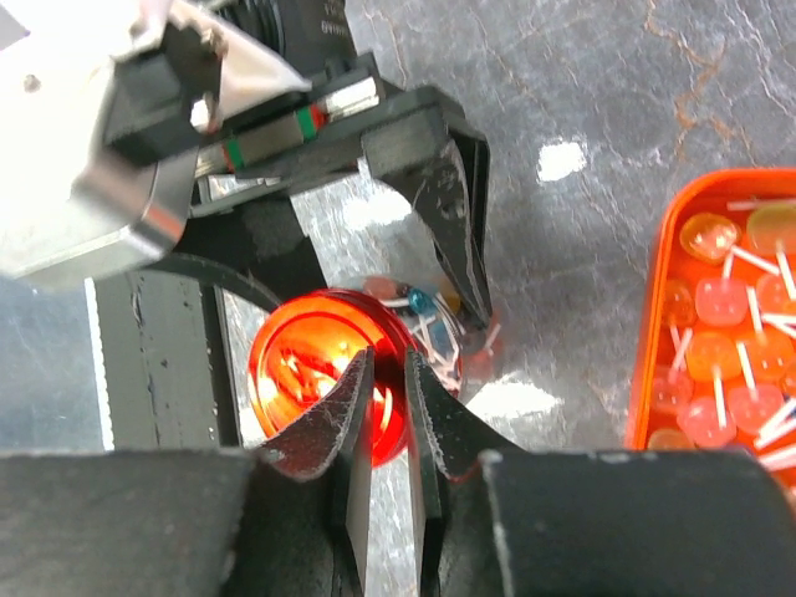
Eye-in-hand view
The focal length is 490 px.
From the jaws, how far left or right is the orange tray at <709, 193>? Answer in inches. right by 5.0
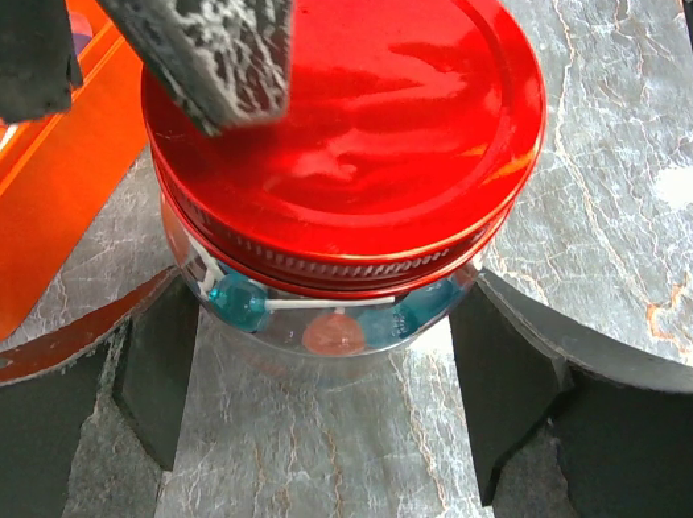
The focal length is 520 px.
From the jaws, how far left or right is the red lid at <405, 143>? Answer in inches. right by 0.5
